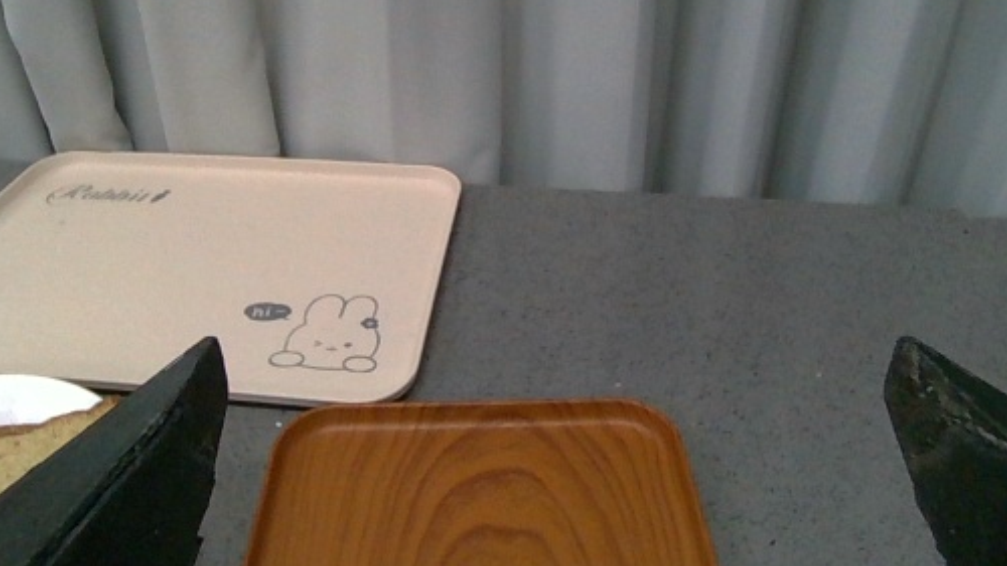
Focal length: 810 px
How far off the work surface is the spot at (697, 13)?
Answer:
148 millimetres
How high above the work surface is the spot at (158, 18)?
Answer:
153 millimetres
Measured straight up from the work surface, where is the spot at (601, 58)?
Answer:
119 millimetres
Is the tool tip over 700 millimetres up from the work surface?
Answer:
No
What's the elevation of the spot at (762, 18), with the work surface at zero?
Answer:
154 millimetres
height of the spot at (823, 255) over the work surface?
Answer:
0 millimetres
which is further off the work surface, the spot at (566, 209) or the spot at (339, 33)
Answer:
The spot at (339, 33)
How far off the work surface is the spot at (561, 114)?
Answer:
65 millimetres
